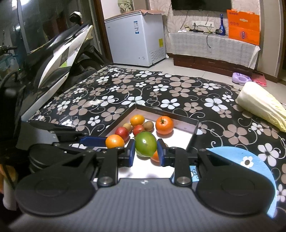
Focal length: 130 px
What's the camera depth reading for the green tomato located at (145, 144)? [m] roughly 0.142 m
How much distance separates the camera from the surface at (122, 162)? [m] roughly 0.092 m
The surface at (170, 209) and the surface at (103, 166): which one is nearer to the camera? the surface at (170, 209)
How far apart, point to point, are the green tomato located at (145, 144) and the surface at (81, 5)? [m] roughly 2.575 m
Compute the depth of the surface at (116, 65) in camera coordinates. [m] roughly 2.277 m
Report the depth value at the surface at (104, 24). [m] roughly 1.877 m
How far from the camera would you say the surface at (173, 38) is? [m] roughly 1.627 m
